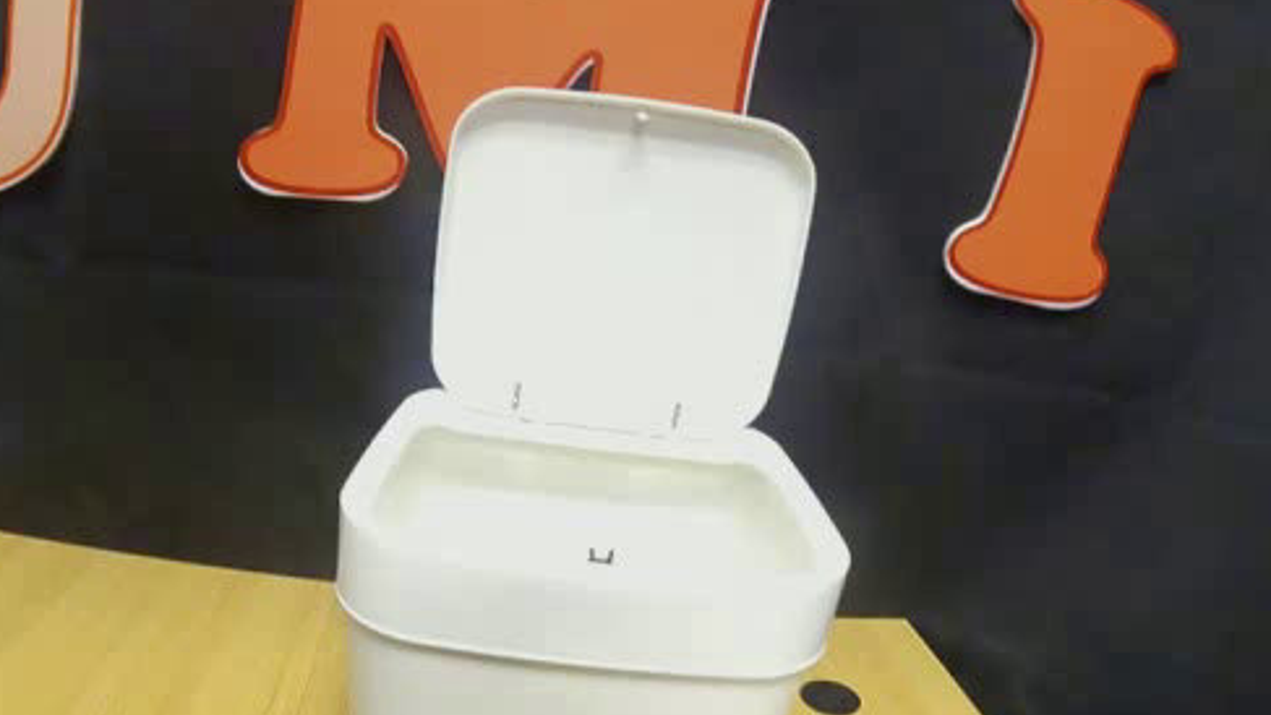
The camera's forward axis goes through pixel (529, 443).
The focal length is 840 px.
With the camera at the origin and axes x right, y up, z backward, what are the coordinates of the lid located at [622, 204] in inches?
1.8, 5.5, -16.2

